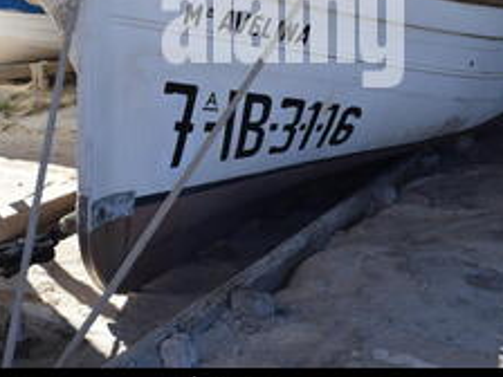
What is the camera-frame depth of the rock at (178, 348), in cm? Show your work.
Edge pixels: (158, 352), (197, 352)
Actual span across the view ≈ 15.4 cm
Apparent span = 197 − 158 = 39 px
Focal length ≈ 920 px
Depth = focal length × actual span ÷ apparent span = 920 × 15.4 ÷ 39 = 363.3 cm
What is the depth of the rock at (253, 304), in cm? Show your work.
Edge pixels: (231, 300), (276, 309)
Actual span across the view ≈ 20.6 cm
Apparent span = √((276 − 231)² + (309 − 300)²) = 46 px
Depth = focal length × actual span ÷ apparent span = 920 × 20.6 ÷ 46 = 412.0 cm
